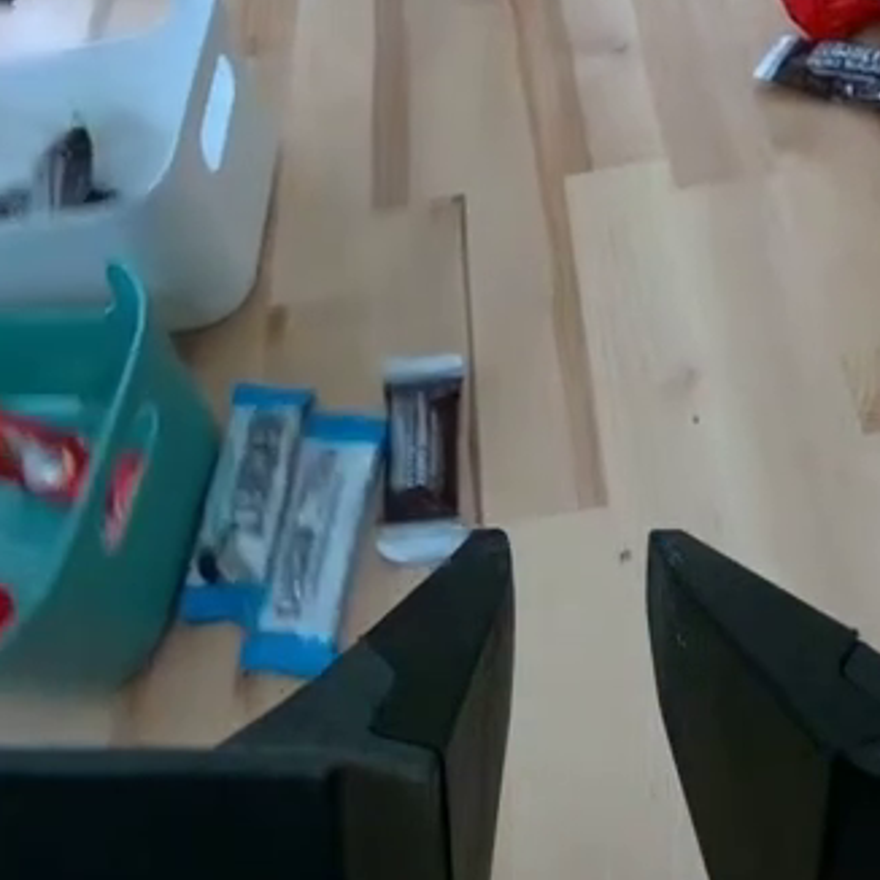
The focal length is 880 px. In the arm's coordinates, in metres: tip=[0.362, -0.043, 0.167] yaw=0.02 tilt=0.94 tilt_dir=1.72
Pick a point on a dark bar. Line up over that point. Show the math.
Dark bar: pixel (417, 446)
Going straight down, the gripper lands at: (645, 801)
Offset right in the image ≈ -0.069 m
Offset up in the image ≈ 0.117 m
Image right, in the arm's axes = (cos(yaw), sin(yaw)) = (cos(0.02), sin(0.02)) = (1.000, 0.020)
Image up, in the arm's axes = (-sin(yaw), cos(yaw)) = (-0.020, 1.000)
Move = offset right × image right + offset up × image up = -0.069 × (1.000, 0.020) + 0.117 × (-0.020, 1.000) = (-0.071, 0.116) m
Target = tip + move = (0.362, -0.043) + (-0.071, 0.116) = (0.291, 0.073) m
Distance to move = √((-0.071)² + 0.116²) = 0.136 m
Lined up before the move (within 0.02 m)? 0.136 ≥ 0.02, so no
